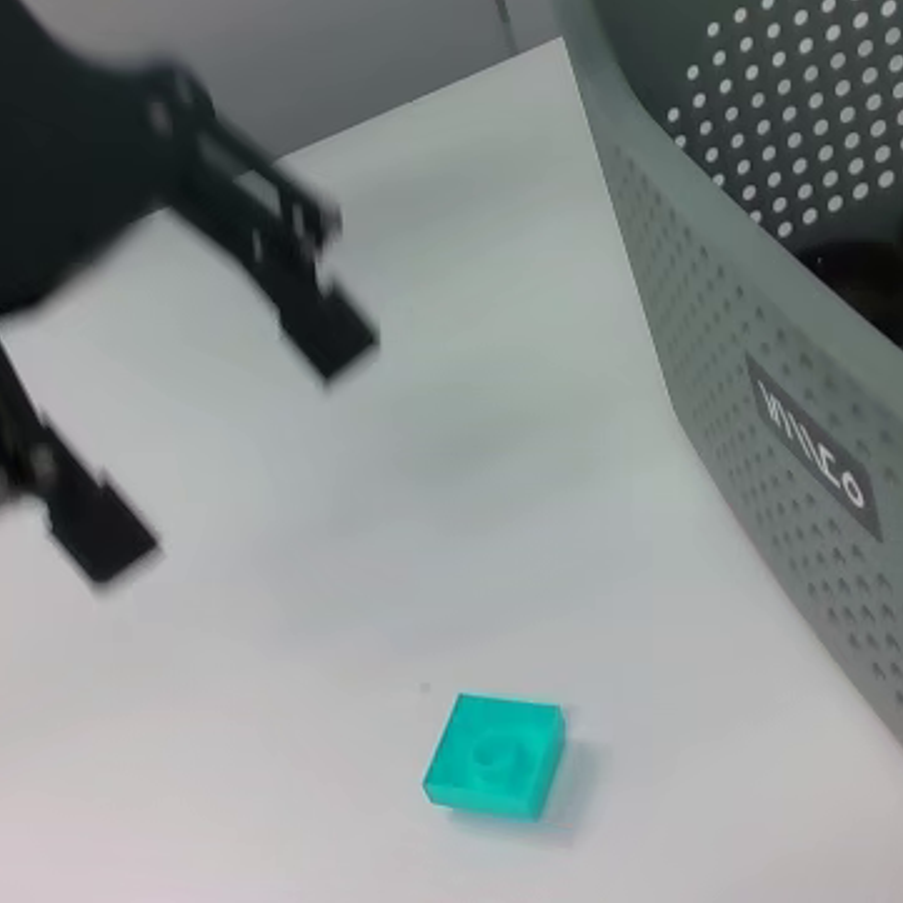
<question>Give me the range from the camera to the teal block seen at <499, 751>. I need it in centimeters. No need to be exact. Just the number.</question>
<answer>41</answer>
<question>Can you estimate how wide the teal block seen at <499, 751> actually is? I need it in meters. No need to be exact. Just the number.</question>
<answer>0.03</answer>
